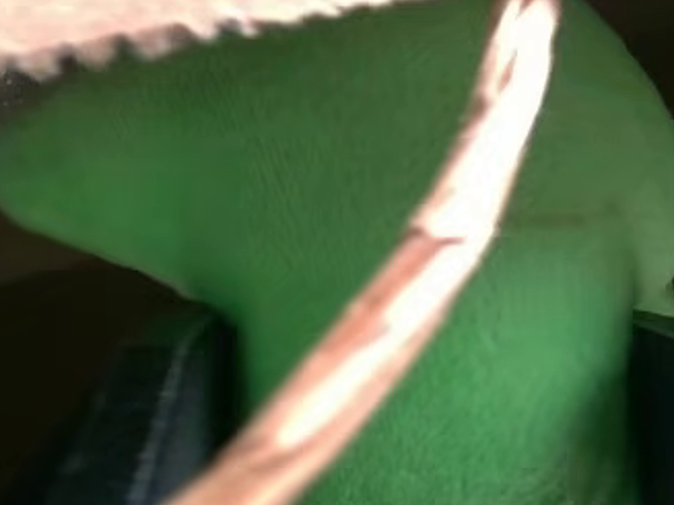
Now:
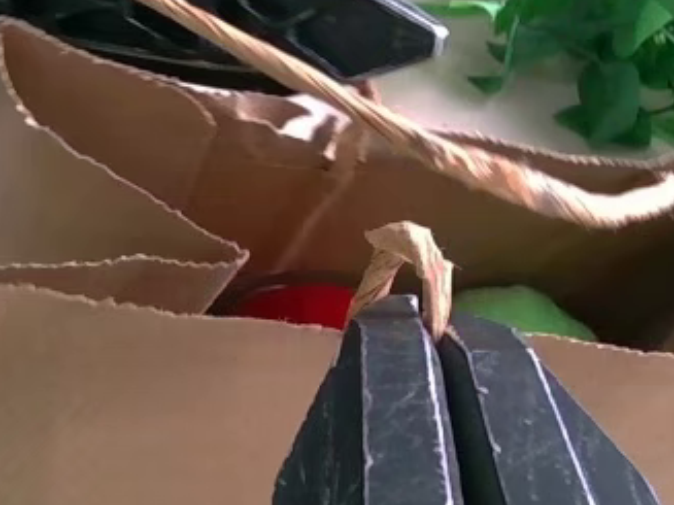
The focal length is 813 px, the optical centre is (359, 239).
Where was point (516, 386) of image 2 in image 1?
on the gripper
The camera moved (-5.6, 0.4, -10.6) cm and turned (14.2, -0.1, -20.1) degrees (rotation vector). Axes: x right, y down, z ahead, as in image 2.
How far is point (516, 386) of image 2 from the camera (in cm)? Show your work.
In image 1: it moves with the camera, so can't triangulate
Depth ≈ 7.4 cm
